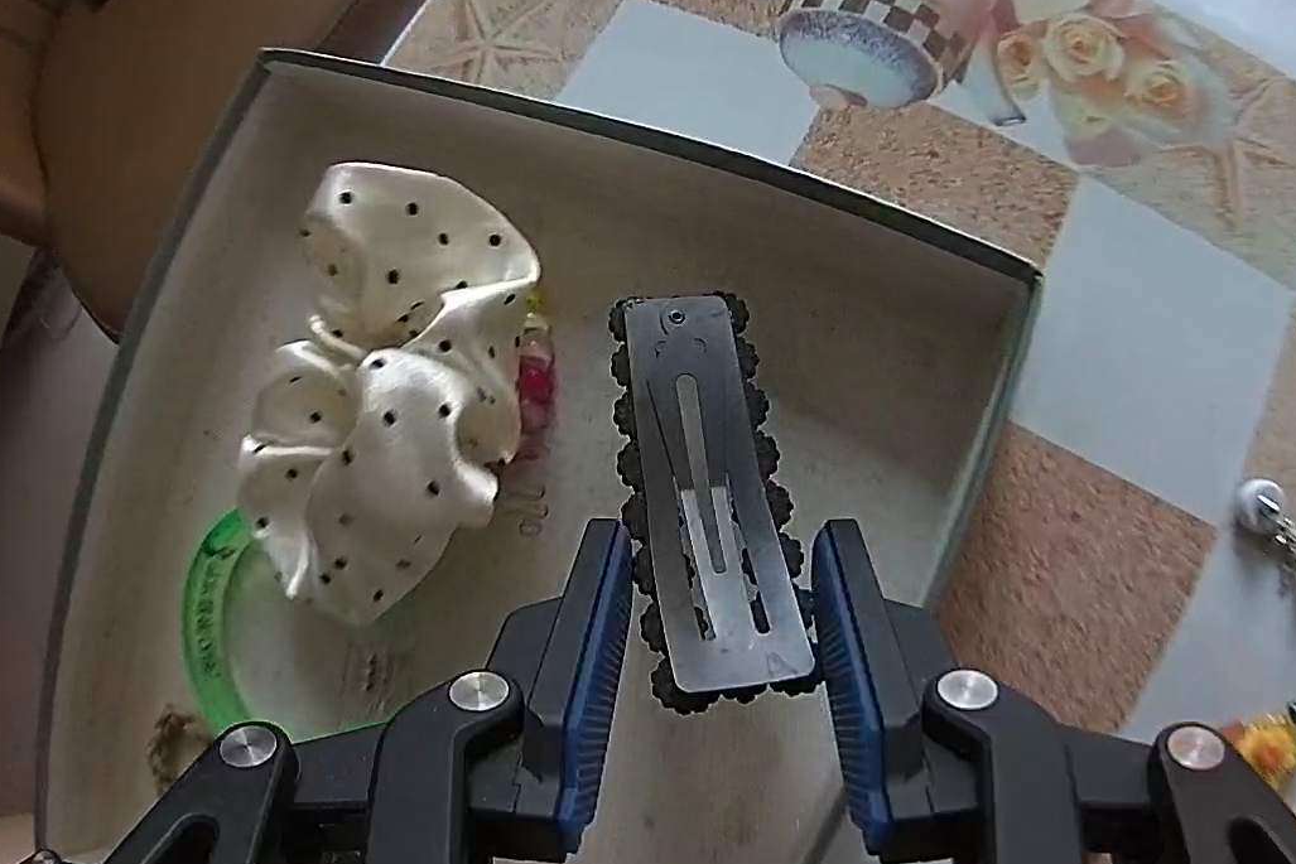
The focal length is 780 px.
Is the black scalloped snap hair clip at (x=708, y=501) too wide for fingers limited to a 1.5 centimeters opening?
Answer: Yes
If the scrunchie at (x=386, y=413) had to go to where the black scalloped snap hair clip at (x=708, y=501) is, what would the move be in the camera's left/right, up/down and forward/back directions? (in centimetres) Count right and down and forward as positive.
Answer: [5.7, 1.4, -0.1]
